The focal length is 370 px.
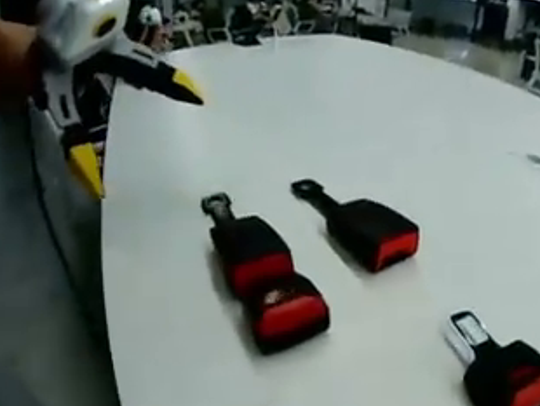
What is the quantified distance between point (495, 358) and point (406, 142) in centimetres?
38.8

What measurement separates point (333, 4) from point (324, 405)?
18.866ft

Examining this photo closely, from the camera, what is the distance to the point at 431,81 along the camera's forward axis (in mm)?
911

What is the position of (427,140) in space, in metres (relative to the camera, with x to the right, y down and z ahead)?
(0.230, -0.102, 0.515)

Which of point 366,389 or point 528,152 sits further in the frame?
point 528,152

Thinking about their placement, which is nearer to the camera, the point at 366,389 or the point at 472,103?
the point at 366,389

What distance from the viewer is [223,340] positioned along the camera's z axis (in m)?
0.23

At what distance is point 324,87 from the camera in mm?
780

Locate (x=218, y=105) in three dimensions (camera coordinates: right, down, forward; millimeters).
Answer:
(-102, -187, 687)

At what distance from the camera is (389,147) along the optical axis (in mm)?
488

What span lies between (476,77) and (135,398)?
4.153ft

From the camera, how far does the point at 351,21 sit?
197.68 inches

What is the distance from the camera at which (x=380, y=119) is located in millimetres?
595

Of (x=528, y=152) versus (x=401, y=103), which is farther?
(x=401, y=103)

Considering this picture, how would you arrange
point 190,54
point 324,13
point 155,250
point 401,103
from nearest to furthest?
point 155,250, point 401,103, point 190,54, point 324,13

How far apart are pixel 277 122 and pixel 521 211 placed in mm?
377

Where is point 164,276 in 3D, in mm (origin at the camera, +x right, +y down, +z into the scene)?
(-86, 55, 287)

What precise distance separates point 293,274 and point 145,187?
248 millimetres

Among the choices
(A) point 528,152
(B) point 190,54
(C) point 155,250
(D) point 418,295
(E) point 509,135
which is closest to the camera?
(D) point 418,295

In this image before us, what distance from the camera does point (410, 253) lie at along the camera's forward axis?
281 millimetres

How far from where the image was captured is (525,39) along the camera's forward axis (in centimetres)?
346.5

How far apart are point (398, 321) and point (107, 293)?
0.741ft

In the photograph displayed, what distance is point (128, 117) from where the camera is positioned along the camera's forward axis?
68.7 centimetres
